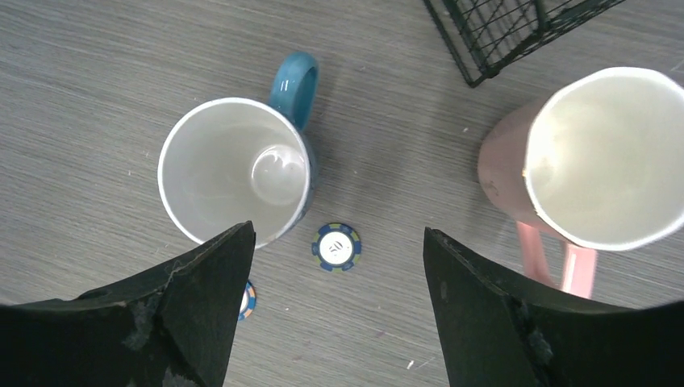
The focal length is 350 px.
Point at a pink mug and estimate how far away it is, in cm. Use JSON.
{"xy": [580, 163], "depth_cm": 22.1}
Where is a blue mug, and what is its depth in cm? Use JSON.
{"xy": [238, 167], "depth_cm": 26.7}
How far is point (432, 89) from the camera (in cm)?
27.1
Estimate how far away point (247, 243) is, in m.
0.14
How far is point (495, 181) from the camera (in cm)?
20.7
